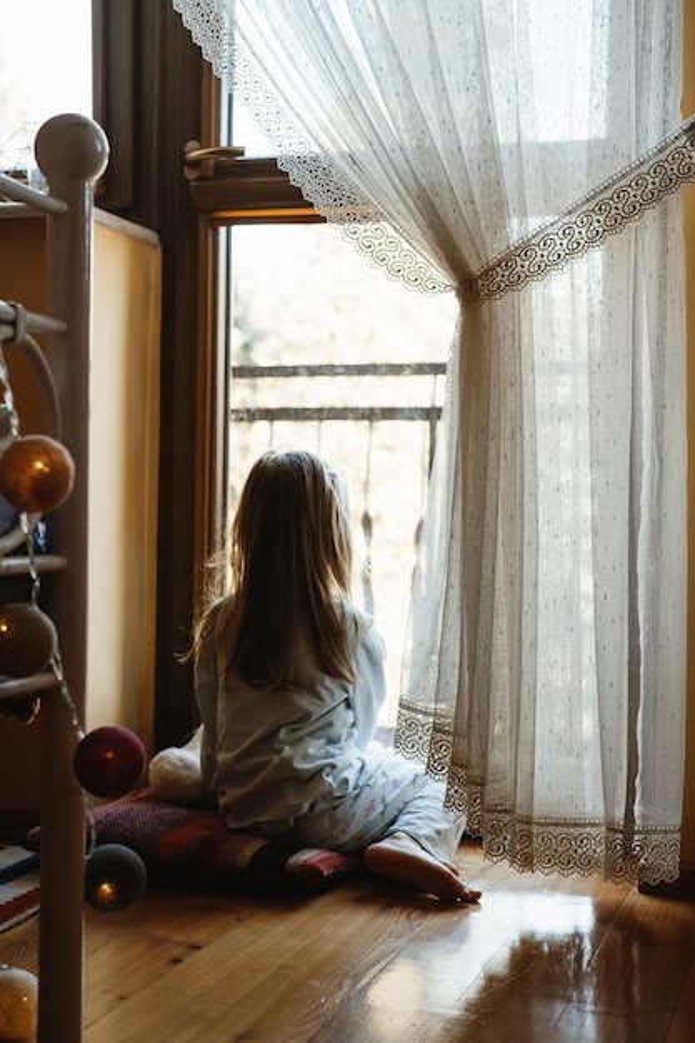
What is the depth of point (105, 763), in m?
1.291
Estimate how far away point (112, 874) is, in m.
1.378
